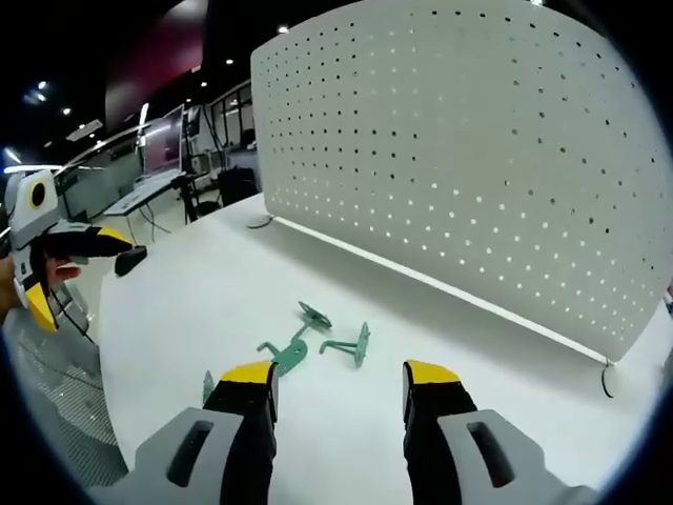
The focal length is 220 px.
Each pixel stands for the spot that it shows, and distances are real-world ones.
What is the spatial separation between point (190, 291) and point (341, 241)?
25.2 cm

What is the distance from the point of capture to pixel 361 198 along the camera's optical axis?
285 millimetres

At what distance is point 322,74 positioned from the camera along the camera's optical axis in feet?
0.711

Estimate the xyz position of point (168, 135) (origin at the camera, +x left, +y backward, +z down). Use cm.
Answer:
(58.6, -49.5, -42.8)

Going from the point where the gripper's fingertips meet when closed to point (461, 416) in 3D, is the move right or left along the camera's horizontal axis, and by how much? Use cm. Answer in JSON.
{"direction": "right", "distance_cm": 3.1}

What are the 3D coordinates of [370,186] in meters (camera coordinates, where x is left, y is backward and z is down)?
(-0.038, -0.266, -0.092)

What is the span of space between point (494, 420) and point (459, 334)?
0.178 meters

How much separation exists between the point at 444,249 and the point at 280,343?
0.209m

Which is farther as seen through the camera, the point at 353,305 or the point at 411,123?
the point at 353,305

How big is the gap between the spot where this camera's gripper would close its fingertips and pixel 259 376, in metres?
0.064

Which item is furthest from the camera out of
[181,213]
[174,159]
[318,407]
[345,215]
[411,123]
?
[181,213]

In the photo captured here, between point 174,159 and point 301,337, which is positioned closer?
point 301,337

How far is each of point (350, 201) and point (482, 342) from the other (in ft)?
0.797

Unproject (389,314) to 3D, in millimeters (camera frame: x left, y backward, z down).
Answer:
(-54, -237, 60)

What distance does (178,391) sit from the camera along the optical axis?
5.75 inches

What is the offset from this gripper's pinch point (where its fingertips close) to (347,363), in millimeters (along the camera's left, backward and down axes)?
(5, -61, 39)

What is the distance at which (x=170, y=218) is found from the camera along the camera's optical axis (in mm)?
2804

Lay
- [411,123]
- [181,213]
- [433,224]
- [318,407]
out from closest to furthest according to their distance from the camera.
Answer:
[318,407], [411,123], [433,224], [181,213]

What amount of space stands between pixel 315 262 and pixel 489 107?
29.3 cm

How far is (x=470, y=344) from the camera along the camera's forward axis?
0.192 meters

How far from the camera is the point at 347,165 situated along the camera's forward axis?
0.896 ft

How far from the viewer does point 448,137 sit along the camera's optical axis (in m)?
0.175

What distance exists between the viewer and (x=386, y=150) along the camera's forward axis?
22.7cm

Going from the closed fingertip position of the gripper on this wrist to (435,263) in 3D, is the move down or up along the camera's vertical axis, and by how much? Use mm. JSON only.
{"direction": "up", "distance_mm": 51}

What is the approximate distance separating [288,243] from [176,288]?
0.206 m

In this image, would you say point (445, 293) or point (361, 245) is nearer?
point (445, 293)

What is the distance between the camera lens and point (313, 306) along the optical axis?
251 millimetres
